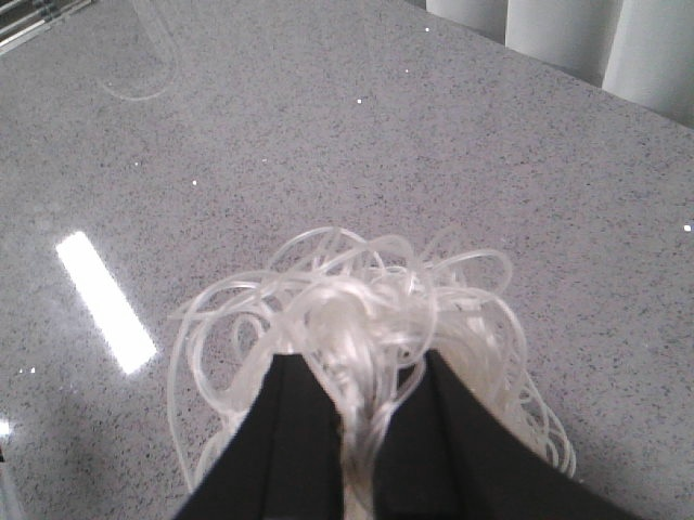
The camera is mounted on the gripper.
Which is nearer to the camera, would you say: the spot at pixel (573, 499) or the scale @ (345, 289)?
no scale visible
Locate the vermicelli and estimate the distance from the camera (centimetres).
(358, 314), 11.4 cm
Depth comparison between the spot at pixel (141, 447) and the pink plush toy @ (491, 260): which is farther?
not in frame
